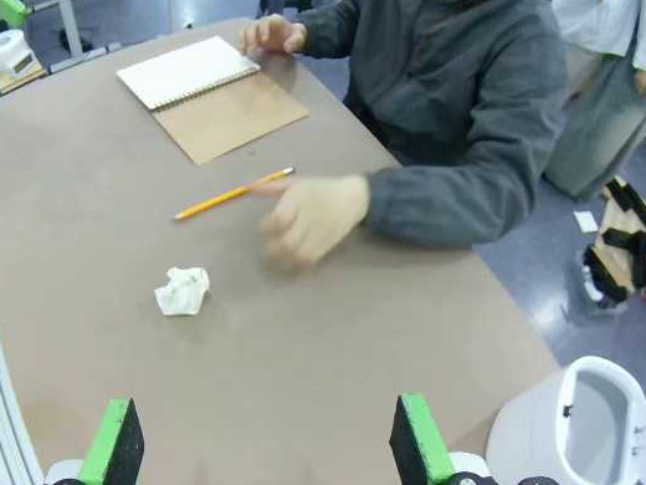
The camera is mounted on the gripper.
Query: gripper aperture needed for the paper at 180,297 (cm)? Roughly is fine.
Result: Around 6 cm.
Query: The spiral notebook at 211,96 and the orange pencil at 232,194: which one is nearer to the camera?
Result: The orange pencil.
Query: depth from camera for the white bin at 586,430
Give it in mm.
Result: Around 400 mm.
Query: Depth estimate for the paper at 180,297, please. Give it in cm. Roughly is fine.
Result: Around 50 cm.
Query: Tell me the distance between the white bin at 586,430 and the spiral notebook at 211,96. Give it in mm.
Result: Around 708 mm.
